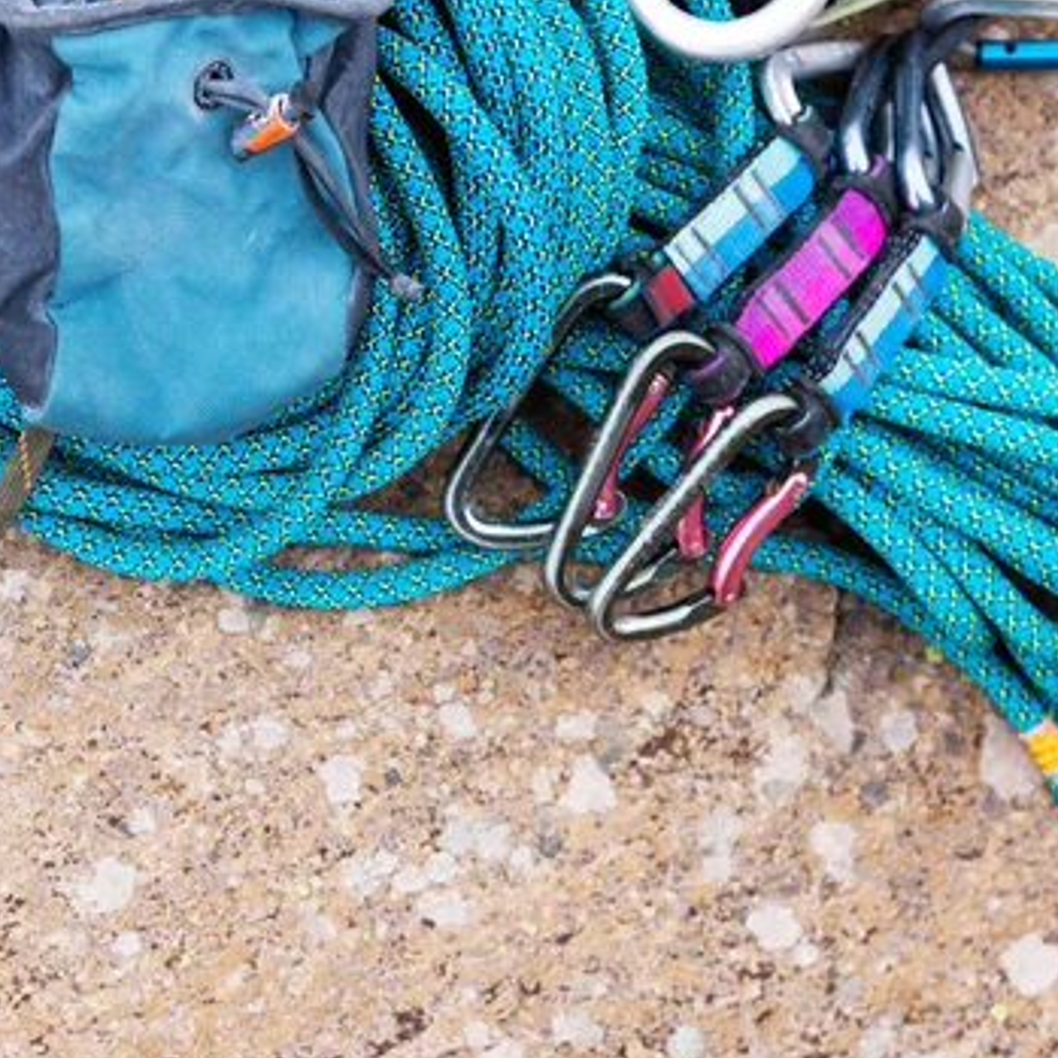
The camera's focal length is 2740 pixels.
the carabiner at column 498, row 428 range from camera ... 90.8 cm
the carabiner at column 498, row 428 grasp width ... 5.2 cm
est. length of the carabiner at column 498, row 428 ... 9.8 cm
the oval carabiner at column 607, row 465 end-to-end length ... 9.4 cm
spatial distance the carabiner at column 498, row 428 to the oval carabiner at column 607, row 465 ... 4.3 cm
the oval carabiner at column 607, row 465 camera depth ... 88.3 cm
